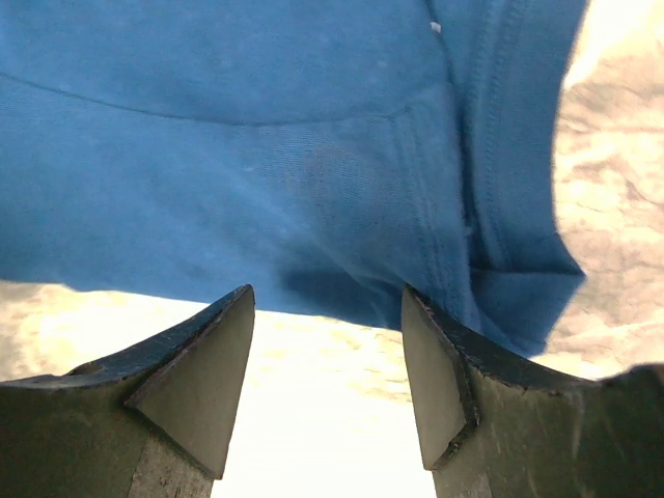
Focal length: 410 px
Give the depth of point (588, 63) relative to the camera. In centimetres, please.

11.9 centimetres

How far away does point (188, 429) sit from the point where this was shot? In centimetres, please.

8.7 centimetres

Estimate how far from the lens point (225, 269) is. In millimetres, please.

176 millimetres

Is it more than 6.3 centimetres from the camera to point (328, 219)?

yep

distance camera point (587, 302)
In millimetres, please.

145 millimetres

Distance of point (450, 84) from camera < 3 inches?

nope

